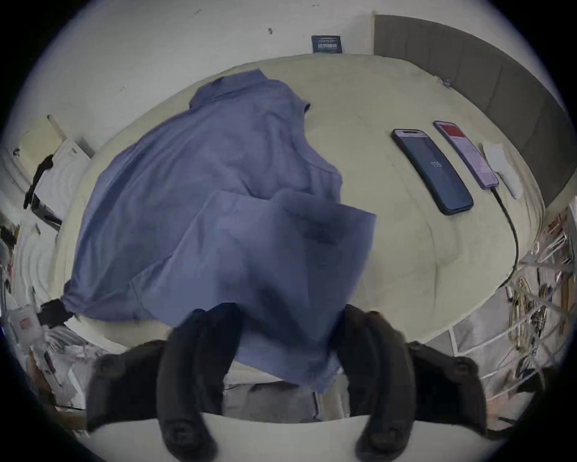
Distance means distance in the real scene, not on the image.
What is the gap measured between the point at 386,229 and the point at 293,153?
136 millimetres

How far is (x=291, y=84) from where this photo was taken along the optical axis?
305 millimetres

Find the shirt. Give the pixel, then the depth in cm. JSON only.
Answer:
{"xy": [266, 251], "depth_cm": 17.4}

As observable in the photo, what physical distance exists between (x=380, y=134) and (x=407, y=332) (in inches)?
9.71

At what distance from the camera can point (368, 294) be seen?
0.414 ft

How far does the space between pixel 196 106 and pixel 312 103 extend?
0.282 metres

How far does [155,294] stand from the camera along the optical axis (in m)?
0.176

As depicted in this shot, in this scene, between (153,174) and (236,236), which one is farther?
(153,174)

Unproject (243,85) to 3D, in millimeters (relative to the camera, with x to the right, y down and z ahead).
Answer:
(-108, -349, 303)

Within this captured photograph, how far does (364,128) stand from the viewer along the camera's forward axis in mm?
206

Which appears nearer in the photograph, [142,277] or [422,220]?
[422,220]

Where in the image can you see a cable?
(513, 229)

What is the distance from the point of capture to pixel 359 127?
0.208 metres

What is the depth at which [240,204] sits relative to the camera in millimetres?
204

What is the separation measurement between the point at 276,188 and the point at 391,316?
163mm

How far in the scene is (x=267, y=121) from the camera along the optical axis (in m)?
0.236

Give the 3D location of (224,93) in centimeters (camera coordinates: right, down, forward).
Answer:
(-15.3, -32.8, 29.9)

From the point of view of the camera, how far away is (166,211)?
0.187 m

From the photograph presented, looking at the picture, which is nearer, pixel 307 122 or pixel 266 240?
pixel 266 240
